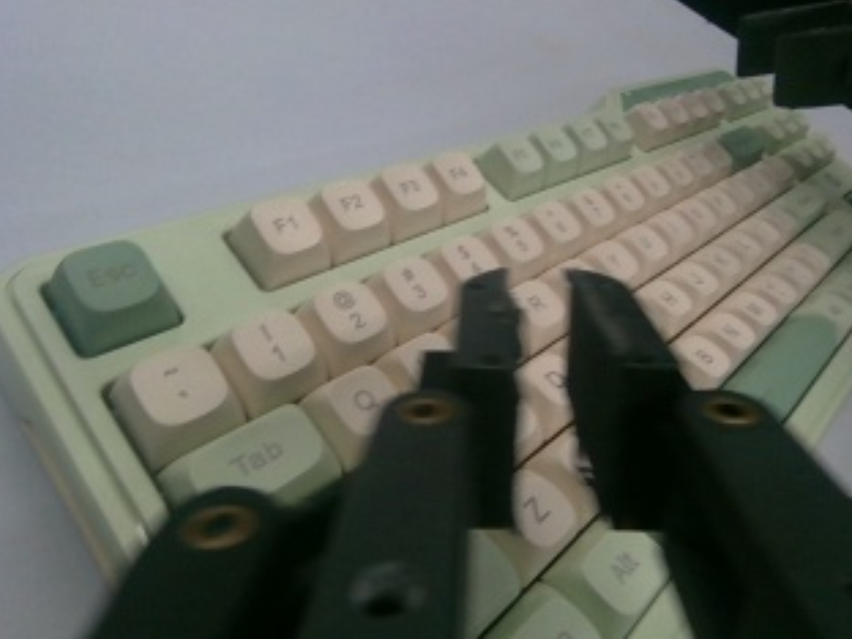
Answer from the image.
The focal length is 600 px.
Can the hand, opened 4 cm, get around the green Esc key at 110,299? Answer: yes
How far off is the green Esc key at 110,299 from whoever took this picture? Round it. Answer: That's 11 cm.
